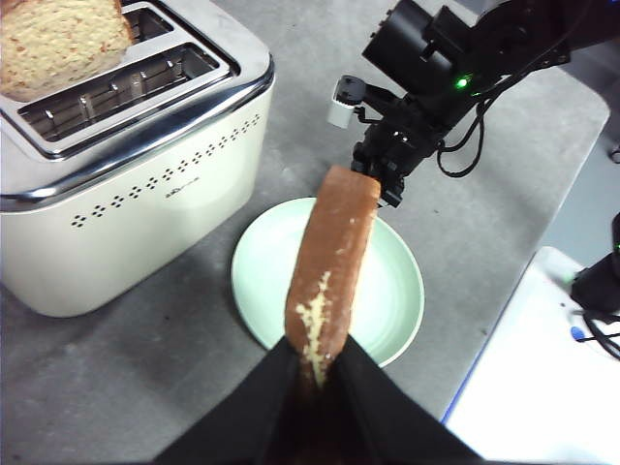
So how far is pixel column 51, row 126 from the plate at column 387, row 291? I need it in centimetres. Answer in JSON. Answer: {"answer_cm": 34.8}
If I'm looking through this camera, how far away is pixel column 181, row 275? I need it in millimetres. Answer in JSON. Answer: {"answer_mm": 440}
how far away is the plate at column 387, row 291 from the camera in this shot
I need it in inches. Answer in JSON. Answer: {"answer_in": 19.2}
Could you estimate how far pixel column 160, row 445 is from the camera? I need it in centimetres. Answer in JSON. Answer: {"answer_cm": 35.6}
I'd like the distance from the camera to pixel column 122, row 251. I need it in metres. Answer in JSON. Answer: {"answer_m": 0.346}
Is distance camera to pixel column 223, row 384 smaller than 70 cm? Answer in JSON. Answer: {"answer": true}
